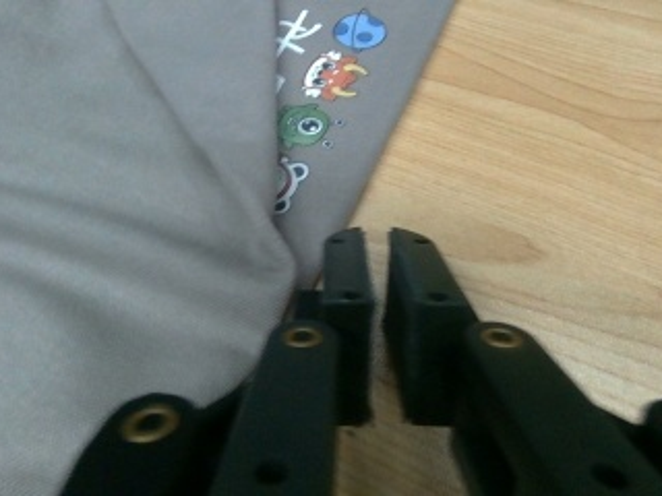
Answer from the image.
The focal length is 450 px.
Q: In this picture, how far from the camera is the spot at (164, 195)? Give it in meters.
A: roughly 0.111m
Q: Which is at less depth: the spot at (433, 416) or the spot at (640, 87)?
A: the spot at (433, 416)
Q: Find out if the spot at (551, 184) is farther than 0.053m from the camera
Yes or no?
A: yes
Q: Depth to the spot at (392, 246), please. Give it in meters.
A: roughly 0.095m
Q: The spot at (193, 327) — depth? Give it in meters.
A: roughly 0.092m
Q: Measure the straight-line distance from the spot at (551, 184) to the spot at (392, 246). Give it in meters.
A: roughly 0.064m
Q: Checking: how far is the spot at (654, 176) from my camera right now? Give it in meters.
A: roughly 0.130m
Q: How far is the spot at (654, 176) from the spot at (640, 87)? Give it in meters.
A: roughly 0.037m
